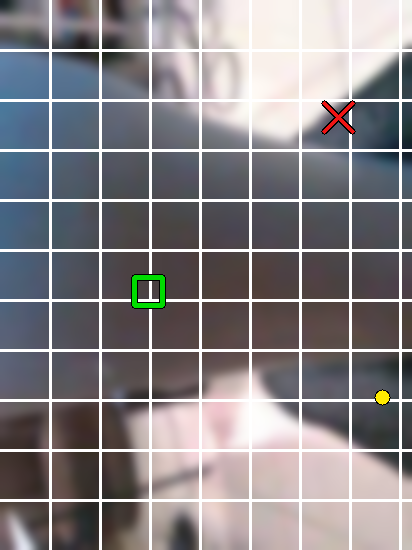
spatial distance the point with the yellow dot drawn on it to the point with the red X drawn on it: 3.3 cm
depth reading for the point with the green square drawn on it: 5.4 cm
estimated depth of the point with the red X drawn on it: 7.5 cm
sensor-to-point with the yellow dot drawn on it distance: 6.1 cm
